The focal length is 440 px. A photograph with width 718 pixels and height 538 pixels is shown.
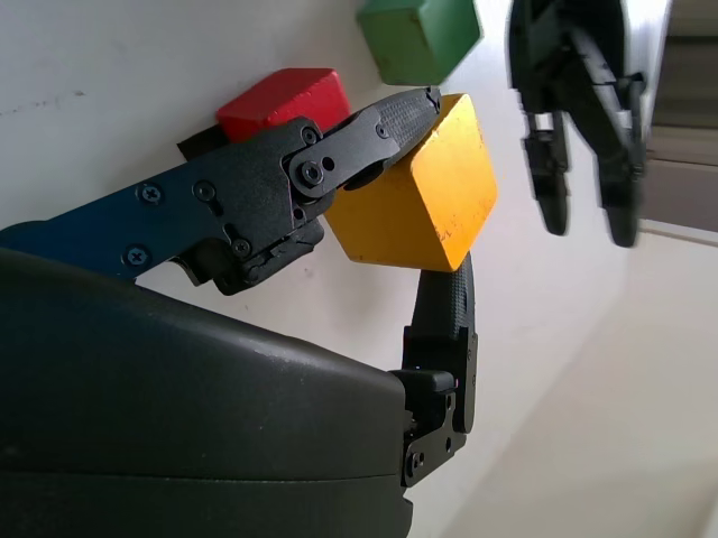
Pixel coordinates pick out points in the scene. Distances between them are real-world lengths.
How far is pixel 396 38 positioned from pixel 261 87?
0.268 feet

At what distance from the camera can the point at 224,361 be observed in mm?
62

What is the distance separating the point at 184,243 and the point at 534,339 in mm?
539

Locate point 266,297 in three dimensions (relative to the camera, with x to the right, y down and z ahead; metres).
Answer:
(-0.060, 0.016, 0.259)

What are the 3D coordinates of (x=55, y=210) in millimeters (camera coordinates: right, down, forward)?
(-124, -24, 173)

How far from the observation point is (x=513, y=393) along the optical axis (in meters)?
0.559

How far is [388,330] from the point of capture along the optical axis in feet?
1.137

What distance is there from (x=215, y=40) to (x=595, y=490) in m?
0.709

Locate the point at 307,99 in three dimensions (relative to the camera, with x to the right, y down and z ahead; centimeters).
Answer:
(-2.5, -7.1, 18.1)

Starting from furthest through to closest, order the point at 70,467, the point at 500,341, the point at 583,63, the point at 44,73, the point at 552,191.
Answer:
the point at 500,341
the point at 552,191
the point at 583,63
the point at 44,73
the point at 70,467

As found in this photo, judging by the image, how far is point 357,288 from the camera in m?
0.308

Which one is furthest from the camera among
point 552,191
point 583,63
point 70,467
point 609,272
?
point 609,272

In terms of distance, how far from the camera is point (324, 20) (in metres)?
0.230

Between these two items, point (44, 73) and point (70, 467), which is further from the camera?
point (44, 73)

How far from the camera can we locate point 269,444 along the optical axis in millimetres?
67

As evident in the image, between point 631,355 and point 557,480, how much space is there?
0.774 feet

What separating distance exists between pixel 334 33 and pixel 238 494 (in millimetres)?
236

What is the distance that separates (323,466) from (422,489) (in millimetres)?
446

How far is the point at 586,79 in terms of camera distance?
0.217 metres

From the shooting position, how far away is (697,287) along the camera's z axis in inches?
29.95

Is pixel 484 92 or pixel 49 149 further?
pixel 484 92

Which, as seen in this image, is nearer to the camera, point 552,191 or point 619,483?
point 552,191

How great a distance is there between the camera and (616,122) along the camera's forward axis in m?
0.220
